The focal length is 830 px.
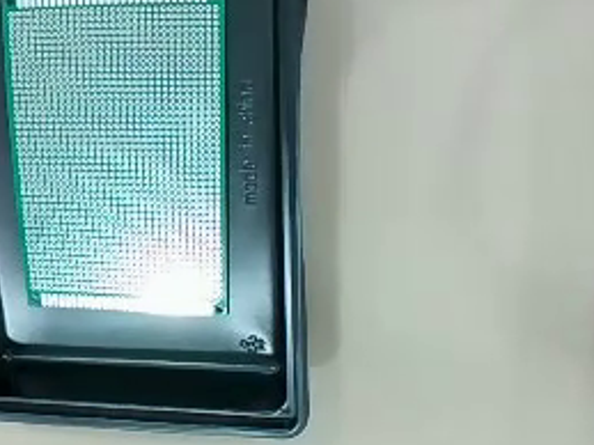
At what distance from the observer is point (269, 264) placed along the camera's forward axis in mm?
294

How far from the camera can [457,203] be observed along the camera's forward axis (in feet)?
0.934

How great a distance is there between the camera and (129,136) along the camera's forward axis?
0.935 feet

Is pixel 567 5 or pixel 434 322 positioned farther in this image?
pixel 434 322

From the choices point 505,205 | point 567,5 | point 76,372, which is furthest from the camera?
point 76,372

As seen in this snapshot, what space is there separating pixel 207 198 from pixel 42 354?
0.096 metres

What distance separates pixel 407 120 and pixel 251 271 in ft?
0.256

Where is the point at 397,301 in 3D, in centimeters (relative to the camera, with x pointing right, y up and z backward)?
(3.7, -2.9, -29.7)

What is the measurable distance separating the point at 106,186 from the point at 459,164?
4.95 inches

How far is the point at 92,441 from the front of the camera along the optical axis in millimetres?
326

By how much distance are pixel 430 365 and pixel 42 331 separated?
15.2 cm

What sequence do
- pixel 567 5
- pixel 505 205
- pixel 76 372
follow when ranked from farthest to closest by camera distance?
1. pixel 76 372
2. pixel 505 205
3. pixel 567 5

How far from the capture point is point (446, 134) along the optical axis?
0.913 feet

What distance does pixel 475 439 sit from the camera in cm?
31.2

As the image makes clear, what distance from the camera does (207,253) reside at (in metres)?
0.296

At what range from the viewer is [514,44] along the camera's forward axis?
0.875 ft

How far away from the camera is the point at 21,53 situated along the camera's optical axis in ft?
0.912

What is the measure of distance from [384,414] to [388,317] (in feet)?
0.135

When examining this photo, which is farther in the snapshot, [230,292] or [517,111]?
[230,292]

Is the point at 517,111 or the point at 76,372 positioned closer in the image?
the point at 517,111

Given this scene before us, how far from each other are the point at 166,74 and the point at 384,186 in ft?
0.278

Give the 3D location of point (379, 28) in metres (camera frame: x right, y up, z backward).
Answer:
(0.028, 0.065, -0.269)

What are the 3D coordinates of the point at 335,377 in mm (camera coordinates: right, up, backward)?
(15, -59, -309)
